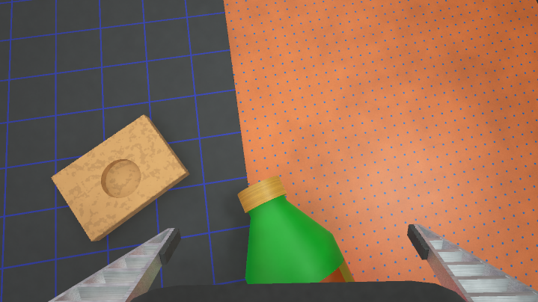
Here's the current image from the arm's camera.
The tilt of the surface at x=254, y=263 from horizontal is 55 degrees.
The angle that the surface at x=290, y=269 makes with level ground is 1 degree.
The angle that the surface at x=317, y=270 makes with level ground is 22 degrees.
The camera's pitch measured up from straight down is 12 degrees.
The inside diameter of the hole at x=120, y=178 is 2.9 centimetres.
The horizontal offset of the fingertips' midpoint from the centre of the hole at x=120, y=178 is 13.0 centimetres.
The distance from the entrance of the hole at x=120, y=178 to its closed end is 0.6 centimetres.
